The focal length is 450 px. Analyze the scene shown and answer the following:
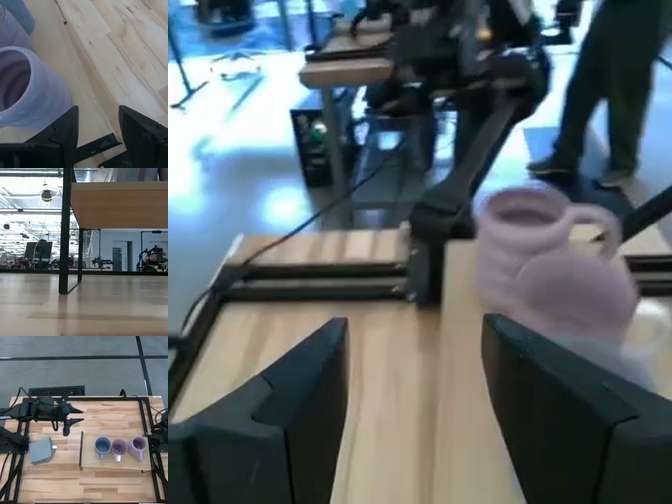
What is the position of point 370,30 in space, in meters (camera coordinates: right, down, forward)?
(-0.229, -1.006, 2.048)

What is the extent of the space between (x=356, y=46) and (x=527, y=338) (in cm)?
198.2

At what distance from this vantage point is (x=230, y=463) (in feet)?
0.131

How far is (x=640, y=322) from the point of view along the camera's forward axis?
0.355 metres

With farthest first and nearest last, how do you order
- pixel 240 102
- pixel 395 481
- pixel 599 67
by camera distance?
pixel 240 102, pixel 599 67, pixel 395 481

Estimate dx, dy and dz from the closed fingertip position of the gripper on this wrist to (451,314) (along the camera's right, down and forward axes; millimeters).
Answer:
(33, 45, 371)

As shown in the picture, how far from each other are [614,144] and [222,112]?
9.416 ft

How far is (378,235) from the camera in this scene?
0.824 m

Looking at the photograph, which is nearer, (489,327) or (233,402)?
(233,402)

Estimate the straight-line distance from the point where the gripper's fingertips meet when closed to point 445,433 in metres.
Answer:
0.296

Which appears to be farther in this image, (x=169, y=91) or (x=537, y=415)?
(x=169, y=91)

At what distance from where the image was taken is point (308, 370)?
7.4 centimetres

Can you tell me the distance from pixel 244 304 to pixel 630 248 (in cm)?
62.9

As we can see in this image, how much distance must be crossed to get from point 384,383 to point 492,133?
0.337m

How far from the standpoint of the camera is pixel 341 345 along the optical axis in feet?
0.291

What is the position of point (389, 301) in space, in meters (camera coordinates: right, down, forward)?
(-0.049, 0.078, 0.709)

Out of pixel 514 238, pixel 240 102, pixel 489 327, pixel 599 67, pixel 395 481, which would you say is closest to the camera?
pixel 489 327

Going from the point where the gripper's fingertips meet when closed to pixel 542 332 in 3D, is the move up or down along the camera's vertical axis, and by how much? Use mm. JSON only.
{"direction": "down", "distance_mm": 37}

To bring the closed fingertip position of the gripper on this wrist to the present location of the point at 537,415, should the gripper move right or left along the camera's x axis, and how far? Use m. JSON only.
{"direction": "right", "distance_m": 0.022}

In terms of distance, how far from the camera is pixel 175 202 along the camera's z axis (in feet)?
8.117

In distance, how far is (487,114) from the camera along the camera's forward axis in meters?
0.498

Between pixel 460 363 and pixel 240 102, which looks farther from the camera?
pixel 240 102

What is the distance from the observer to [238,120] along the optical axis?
337.6 cm

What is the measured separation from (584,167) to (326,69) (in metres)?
1.463

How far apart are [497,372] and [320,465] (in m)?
0.041

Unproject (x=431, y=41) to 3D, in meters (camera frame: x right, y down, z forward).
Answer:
(0.010, -0.199, 0.432)

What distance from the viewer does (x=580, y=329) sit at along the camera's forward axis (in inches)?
13.18
